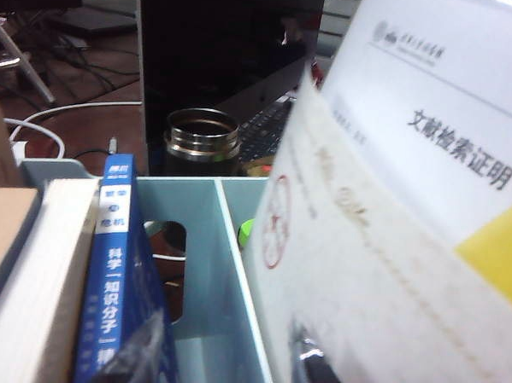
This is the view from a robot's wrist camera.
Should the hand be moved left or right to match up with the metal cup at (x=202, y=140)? I'm going with left.
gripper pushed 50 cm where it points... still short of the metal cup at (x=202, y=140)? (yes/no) no
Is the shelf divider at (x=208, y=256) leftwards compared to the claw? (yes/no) yes
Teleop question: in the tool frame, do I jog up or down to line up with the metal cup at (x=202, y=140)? In the gripper's own frame, pointing straight at the metal cup at (x=202, y=140) requires the gripper to move down.
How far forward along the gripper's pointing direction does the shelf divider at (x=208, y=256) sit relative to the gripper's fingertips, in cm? That'd be 16.3 cm.
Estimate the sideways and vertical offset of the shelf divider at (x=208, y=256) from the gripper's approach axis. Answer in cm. You'd move 3.3 cm to the left and 11.4 cm down.
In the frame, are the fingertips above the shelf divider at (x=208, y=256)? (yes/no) No.
